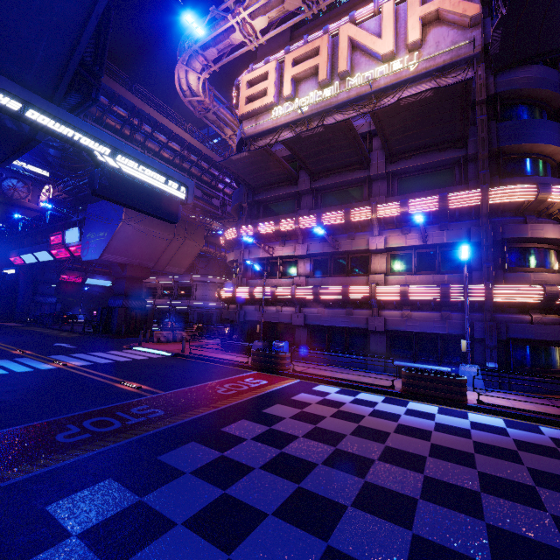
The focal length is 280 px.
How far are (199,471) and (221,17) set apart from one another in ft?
91.7

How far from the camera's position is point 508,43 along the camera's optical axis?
12.8m

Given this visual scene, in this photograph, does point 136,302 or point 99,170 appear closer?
point 99,170

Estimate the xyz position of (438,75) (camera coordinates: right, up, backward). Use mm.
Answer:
(8760, 11270, -15445)

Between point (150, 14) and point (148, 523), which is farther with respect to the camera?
point (150, 14)

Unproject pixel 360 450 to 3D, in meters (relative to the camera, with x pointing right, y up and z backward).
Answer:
(1.86, -3.91, -6.43)

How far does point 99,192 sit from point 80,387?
7.34 metres

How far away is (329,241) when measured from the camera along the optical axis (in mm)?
16781

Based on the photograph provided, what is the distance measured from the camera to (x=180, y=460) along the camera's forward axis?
5562mm

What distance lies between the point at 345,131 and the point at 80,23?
11768 millimetres

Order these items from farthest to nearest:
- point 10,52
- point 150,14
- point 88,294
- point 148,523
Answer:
point 150,14 > point 88,294 > point 10,52 > point 148,523

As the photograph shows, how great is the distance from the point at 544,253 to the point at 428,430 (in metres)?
12.0

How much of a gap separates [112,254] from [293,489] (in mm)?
29448

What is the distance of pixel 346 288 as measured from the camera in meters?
16.2

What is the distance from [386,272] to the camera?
16.5 m

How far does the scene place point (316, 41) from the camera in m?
18.8

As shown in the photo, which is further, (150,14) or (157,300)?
(150,14)

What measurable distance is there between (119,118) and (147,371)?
63.6 feet

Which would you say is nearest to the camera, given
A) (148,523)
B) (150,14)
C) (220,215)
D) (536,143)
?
(148,523)

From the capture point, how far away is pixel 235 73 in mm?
77125

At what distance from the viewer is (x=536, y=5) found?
37.0 feet

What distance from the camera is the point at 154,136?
24.5 meters

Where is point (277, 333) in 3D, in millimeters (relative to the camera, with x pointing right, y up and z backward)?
(-155, -3805, -19797)
